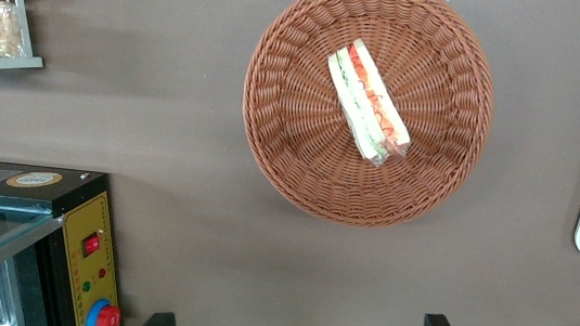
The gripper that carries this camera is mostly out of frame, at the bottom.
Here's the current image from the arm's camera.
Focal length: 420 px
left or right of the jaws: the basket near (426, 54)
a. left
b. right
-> b
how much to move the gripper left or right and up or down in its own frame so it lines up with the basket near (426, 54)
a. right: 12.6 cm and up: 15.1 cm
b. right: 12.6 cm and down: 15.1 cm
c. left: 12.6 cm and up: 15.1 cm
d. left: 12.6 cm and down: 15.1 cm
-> a
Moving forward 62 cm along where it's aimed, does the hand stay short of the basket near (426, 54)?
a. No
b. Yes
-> a
